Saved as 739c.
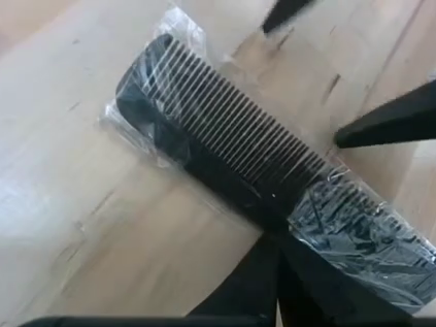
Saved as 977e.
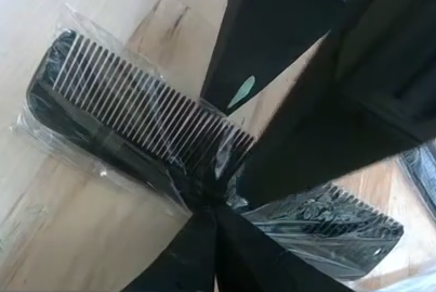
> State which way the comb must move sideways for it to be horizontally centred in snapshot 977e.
right
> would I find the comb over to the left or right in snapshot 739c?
right
